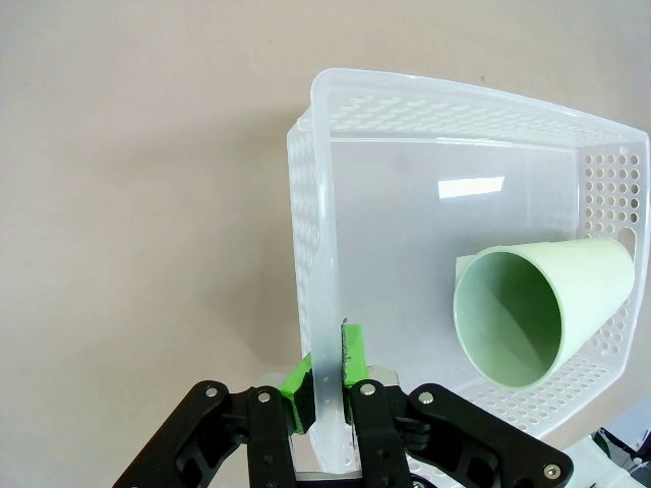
Judging by eye, point [141, 463] is 73 millimetres from the camera.
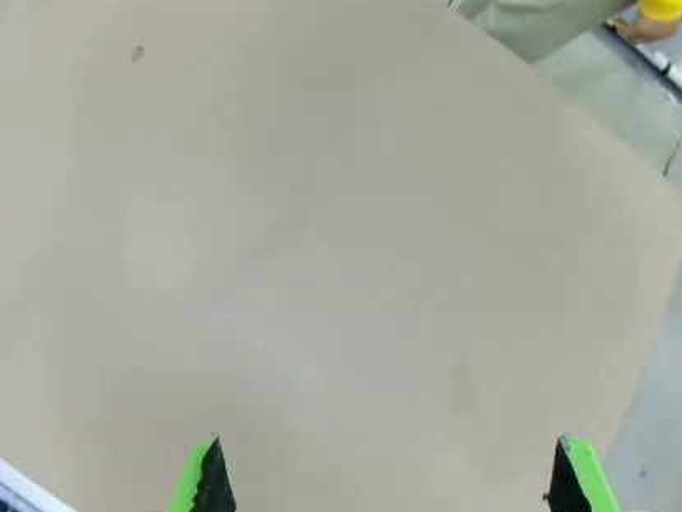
Judging by eye, point [10, 269] is 448 millimetres from the camera.
